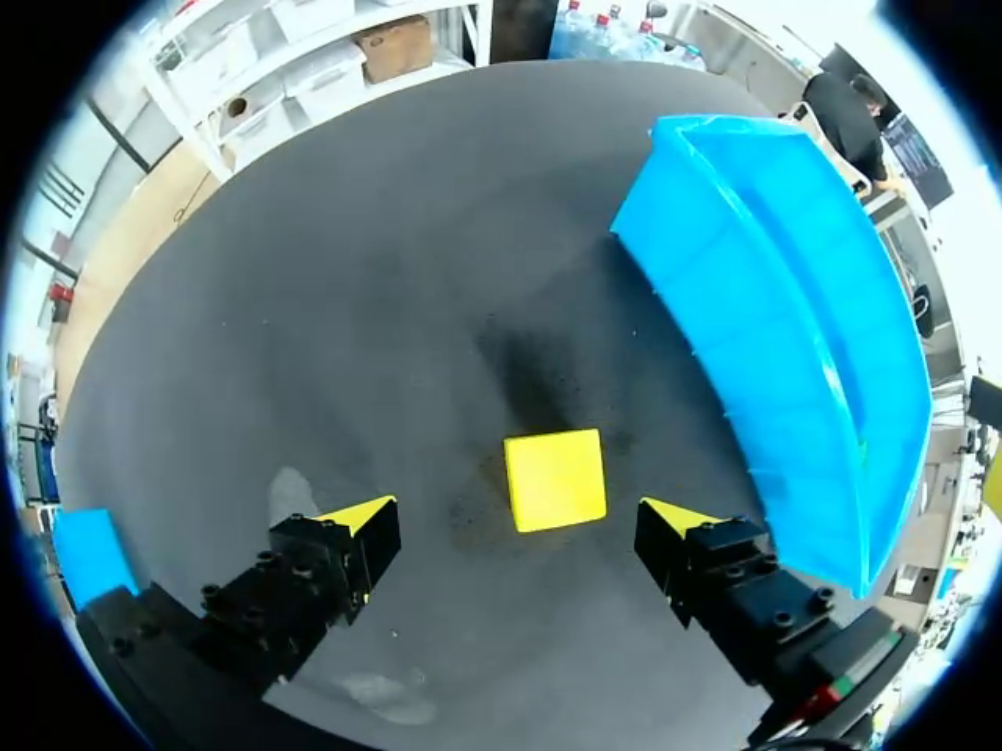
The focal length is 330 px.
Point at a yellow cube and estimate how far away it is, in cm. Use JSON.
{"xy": [555, 470], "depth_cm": 10.2}
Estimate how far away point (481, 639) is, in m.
0.117
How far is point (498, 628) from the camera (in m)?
0.119
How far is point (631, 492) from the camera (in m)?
0.134
